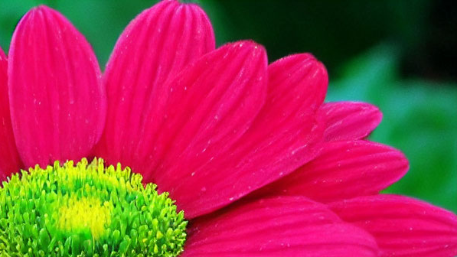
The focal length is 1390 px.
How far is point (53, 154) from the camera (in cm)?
16.0
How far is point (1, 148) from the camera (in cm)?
15.9
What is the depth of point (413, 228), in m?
0.140
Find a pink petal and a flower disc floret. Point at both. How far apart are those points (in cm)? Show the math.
Pink petal: pixel (280, 246), depth ≈ 13.4 cm
Flower disc floret: pixel (76, 225), depth ≈ 15.2 cm
Difference across the image ≈ 2.1 cm
Depth difference = 15.2 − 13.4 = 1.8 cm
Straight-line distance = √(difference across the image² + depth difference²) = √(2.1² + 1.8²) = 2.8 cm
